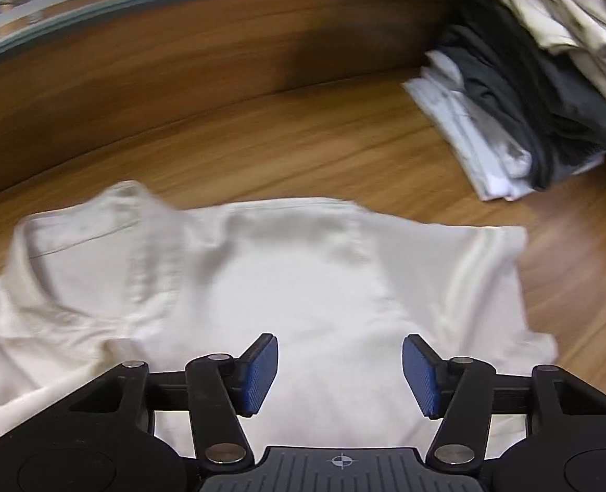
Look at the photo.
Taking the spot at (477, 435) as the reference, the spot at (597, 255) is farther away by 309 millimeters.
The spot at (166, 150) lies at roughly 332 millimeters from the camera.
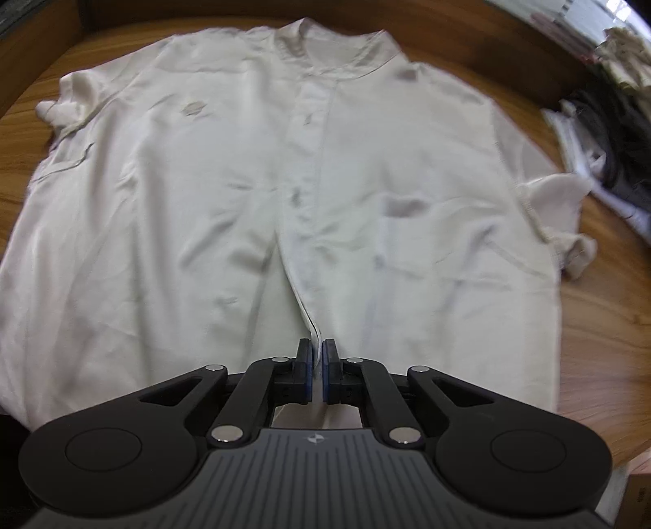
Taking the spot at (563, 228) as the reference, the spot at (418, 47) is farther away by 130 millimeters.
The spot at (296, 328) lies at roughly 191 millimeters from the camera.
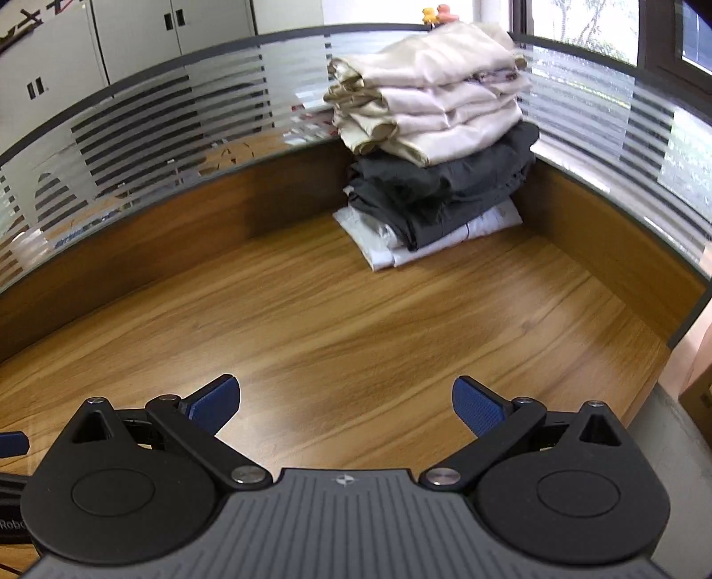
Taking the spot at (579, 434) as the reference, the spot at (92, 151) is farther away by 312 millimeters.
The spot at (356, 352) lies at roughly 412 millimeters from the camera.
